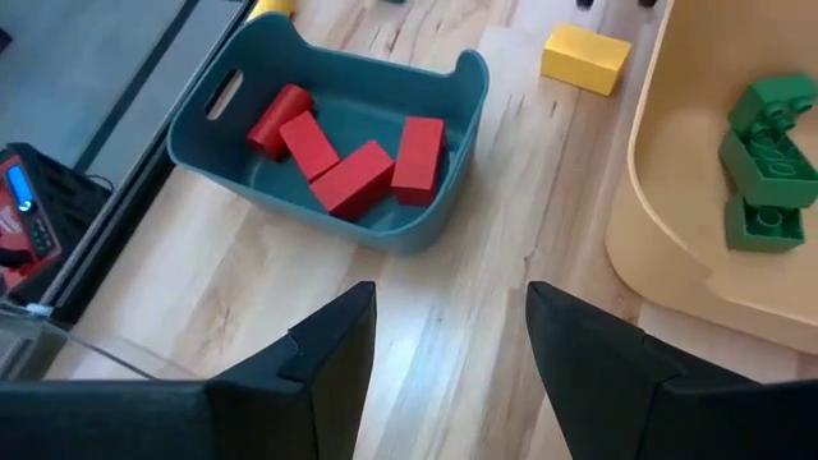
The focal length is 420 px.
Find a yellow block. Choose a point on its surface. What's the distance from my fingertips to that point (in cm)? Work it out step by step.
Where the fingertips would meet: pixel (451, 305), depth ≈ 11.0 cm
Yellow block: pixel (583, 55), depth ≈ 31.7 cm
Ahead = object depth - fingertip depth = 31.7 - 11.0 = 20.7 cm
Right of the fingertips ≈ 12.2 cm
Down from the fingertips ≈ -15.6 cm
Distance = √(ahead² + right² + down²) = √(20.7² + 12.2² + (-15.6)²) = 28.6 cm
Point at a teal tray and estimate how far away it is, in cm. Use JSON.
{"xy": [371, 91], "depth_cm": 34.8}
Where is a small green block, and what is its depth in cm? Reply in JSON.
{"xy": [773, 174], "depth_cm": 24.4}
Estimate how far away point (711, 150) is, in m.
0.30
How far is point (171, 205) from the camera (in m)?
0.36
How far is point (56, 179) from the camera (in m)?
1.12
